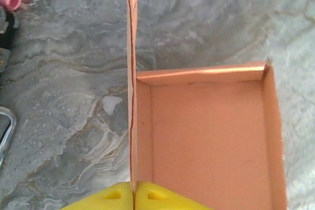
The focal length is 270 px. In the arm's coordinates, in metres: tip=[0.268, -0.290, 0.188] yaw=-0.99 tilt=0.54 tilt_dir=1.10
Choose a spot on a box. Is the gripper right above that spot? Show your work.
Box: at (207, 146)
Going straight down, the gripper lands at: (181, 138)
Offset right in the picture ≈ 0.024 m
Offset up in the picture ≈ -0.006 m
Picture right, in the arm's axes = (cos(yaw), sin(yaw)) = (cos(-0.99), sin(-0.99)) = (0.549, -0.836)
Picture up, in the arm's axes = (-sin(yaw), cos(yaw)) = (0.836, 0.549)
Move = offset right × picture right + offset up × picture up = 0.024 × (0.549, -0.836) + (-0.006) × (0.836, 0.549) = (0.008, -0.023) m
Target = tip + move = (0.268, -0.290) + (0.008, -0.023) = (0.276, -0.313) m
Distance to move = √(0.008² + (-0.023)²) = 0.024 m
Lined up (within 0.02 m)? 0.024 ≥ 0.02, so no
